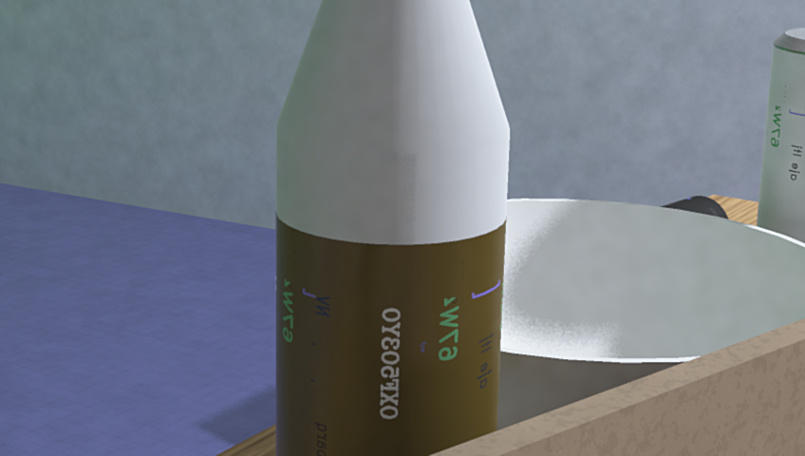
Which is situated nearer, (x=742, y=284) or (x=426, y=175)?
(x=426, y=175)

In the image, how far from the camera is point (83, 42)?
3686 mm

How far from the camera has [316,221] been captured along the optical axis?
0.369m

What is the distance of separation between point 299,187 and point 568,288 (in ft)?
0.838

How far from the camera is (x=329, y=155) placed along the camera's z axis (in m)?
0.363

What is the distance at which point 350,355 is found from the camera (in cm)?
37.4

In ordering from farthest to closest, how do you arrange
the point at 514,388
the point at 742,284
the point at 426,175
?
the point at 742,284 → the point at 514,388 → the point at 426,175

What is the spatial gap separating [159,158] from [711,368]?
333.7cm

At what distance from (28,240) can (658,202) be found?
1414mm

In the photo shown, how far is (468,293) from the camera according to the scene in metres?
0.376

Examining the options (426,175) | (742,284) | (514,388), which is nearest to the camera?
(426,175)

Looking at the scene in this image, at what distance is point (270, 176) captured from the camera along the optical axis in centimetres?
353.0

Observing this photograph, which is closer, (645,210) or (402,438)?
(402,438)

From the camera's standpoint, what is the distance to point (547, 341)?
1.958 ft

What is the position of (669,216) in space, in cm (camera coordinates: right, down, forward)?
(10.7, -0.5, 60.3)

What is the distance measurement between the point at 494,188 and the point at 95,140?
346.2 centimetres

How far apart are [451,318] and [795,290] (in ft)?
0.735

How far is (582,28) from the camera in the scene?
309.7cm

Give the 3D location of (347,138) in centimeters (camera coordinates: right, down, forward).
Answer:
(-1.3, -2.1, 36.0)

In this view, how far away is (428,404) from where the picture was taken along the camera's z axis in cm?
37.8

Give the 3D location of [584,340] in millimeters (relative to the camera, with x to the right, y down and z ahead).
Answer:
(72, 45, 597)

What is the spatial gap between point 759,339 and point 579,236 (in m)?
0.193

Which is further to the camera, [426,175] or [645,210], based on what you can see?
[645,210]
